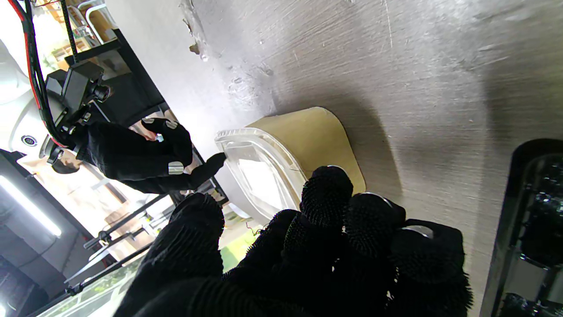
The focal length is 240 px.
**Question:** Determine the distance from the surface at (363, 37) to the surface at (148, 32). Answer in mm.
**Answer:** approx 490 millimeters

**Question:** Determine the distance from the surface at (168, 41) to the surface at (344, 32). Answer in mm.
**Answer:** approx 371 millimeters

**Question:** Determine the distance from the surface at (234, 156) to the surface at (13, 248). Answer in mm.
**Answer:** approx 4313 millimeters

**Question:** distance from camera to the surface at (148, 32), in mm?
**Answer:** Estimated at 471 millimeters.

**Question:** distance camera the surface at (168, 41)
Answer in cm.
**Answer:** 40.7 centimeters, roughly.

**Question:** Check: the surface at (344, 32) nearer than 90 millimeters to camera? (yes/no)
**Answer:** No.

